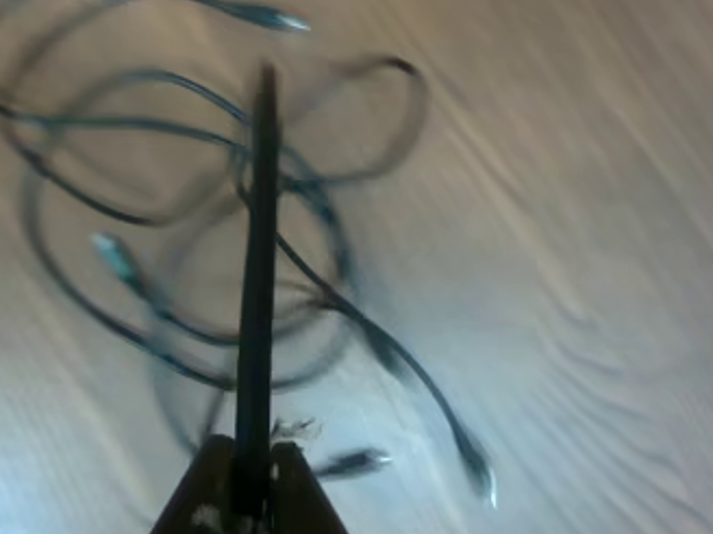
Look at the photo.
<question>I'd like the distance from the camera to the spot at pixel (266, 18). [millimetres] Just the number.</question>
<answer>437</answer>
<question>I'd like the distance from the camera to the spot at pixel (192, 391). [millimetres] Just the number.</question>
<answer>419</answer>
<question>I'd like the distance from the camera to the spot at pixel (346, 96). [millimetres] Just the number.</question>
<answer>441</answer>
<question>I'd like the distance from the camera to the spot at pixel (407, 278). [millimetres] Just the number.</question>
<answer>440</answer>
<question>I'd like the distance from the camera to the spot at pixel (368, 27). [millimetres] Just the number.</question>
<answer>446</answer>
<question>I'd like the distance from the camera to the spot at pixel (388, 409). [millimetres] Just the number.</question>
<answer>434</answer>
